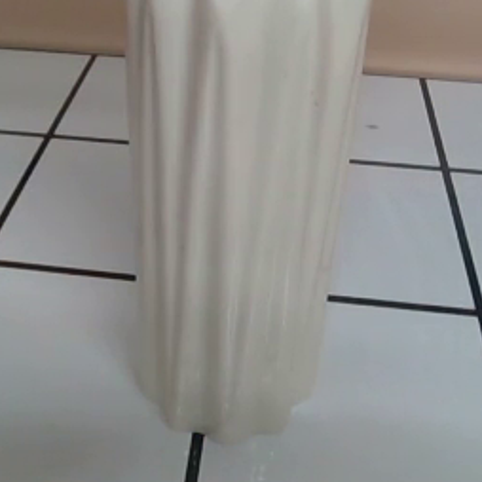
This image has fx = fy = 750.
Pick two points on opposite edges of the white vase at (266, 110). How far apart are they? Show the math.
True size ≈ 5.4 cm
Opposite edges: (130, 104), (352, 115)
Apparent size = √((352 - 130)² + (115 - 104)²) = 222 px
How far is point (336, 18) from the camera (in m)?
0.163
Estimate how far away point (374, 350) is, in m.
0.268
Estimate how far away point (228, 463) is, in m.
0.229
